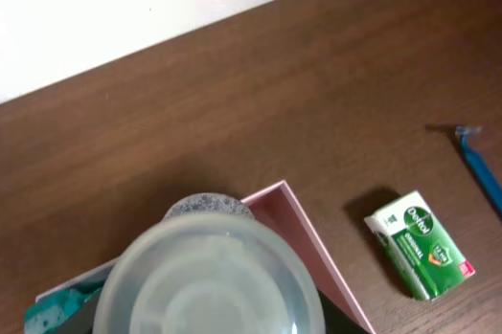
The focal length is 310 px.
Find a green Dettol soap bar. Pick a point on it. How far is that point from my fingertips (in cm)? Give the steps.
Where the fingertips would meet: pixel (208, 283), depth: about 9.5 cm
Green Dettol soap bar: pixel (435, 268), depth: about 27.8 cm
Ahead = object depth - fingertip depth = 27.8 - 9.5 = 18.3 cm
Right of the fingertips: about 20.3 cm
Down from the fingertips: about 5.2 cm
Distance = sqrt(ahead^2 + right^2 + down^2) = sqrt(18.3^2 + 20.3^2 + 5.2^2) = 27.8 cm
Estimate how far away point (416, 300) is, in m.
0.285
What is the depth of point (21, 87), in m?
0.360
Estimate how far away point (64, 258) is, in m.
0.303
